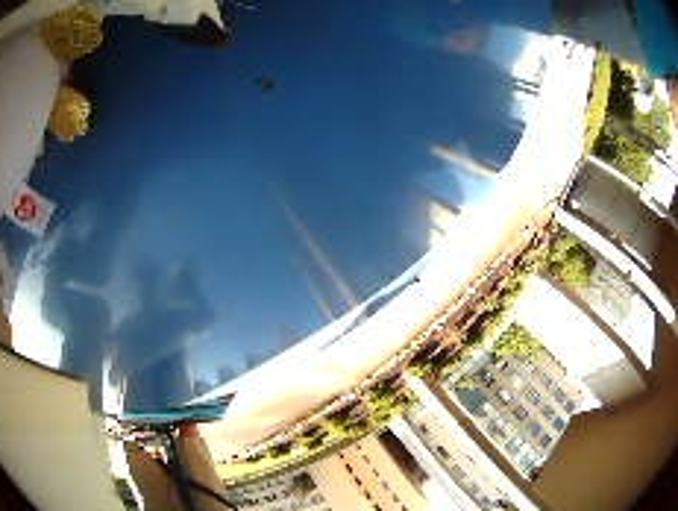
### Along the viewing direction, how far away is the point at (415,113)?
It's roughly 0.121 m from the lens.

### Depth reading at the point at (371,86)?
That's 0.097 m.

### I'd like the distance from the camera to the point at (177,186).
It's about 0.081 m away.

